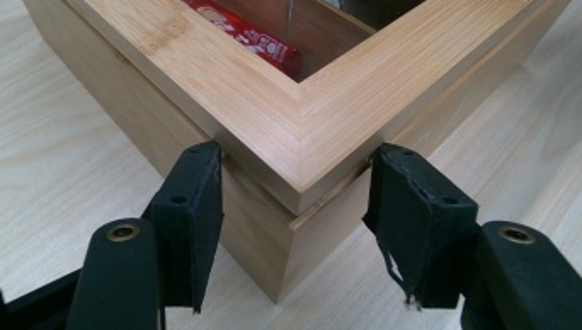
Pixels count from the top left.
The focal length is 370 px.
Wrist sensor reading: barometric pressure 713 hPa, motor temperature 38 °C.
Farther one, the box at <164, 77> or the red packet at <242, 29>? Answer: red packet
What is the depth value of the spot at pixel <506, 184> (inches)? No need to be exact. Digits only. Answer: 8
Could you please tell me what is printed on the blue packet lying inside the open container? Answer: The packet is red, not blue.
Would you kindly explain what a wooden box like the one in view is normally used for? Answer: It is normally used for storing or holding items.
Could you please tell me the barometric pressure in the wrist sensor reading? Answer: 713 hPa.
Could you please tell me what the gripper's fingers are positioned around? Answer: The corner of a wooden box.
